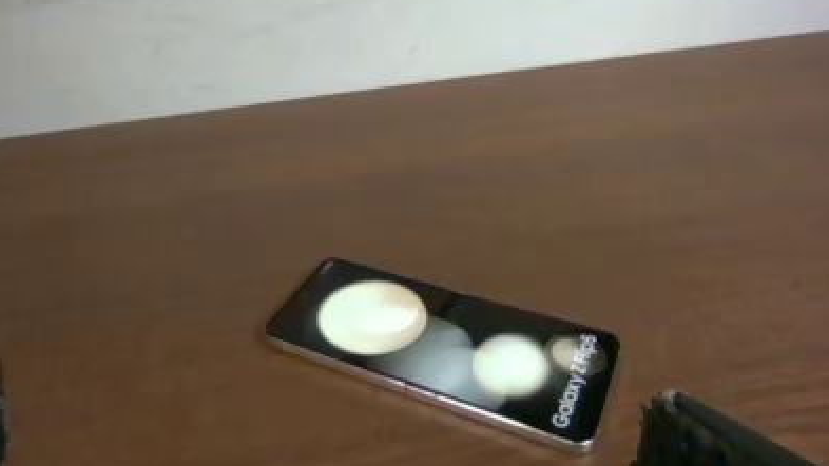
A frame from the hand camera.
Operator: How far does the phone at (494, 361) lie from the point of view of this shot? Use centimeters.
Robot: Around 32.2 centimeters
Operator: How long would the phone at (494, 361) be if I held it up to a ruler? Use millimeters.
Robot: Around 166 millimeters
